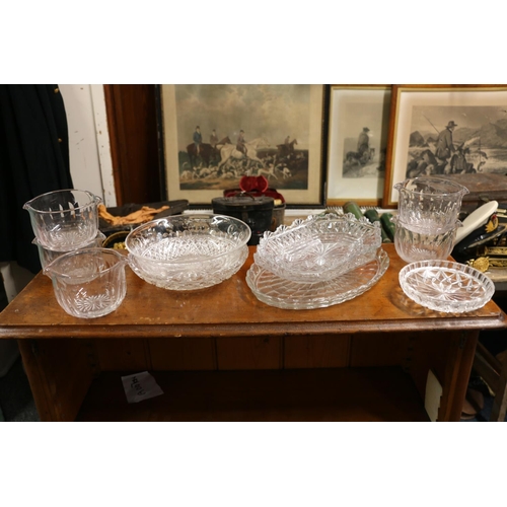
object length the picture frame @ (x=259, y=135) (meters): 0.52
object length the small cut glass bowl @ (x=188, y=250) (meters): 0.27
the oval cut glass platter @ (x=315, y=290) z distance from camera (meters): 1.64
